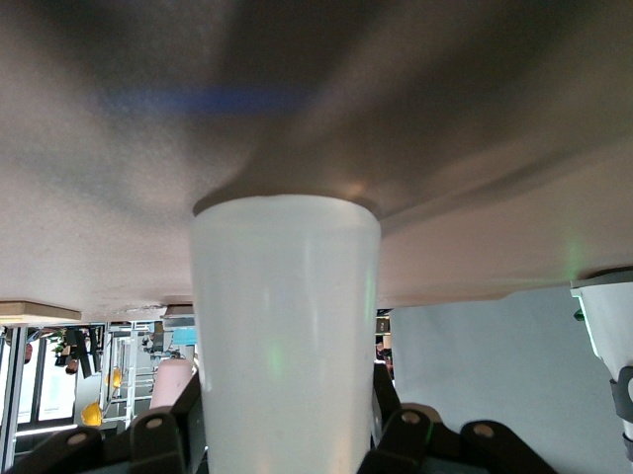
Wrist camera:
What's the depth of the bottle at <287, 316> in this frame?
The camera sees the bottle at <287, 316> at a depth of 0.113 m.

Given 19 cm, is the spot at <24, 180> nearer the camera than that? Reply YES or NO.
YES

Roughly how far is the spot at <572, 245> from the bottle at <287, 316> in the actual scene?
Between the spot at <572, 245> and the bottle at <287, 316>, the distance is 0.205 m.

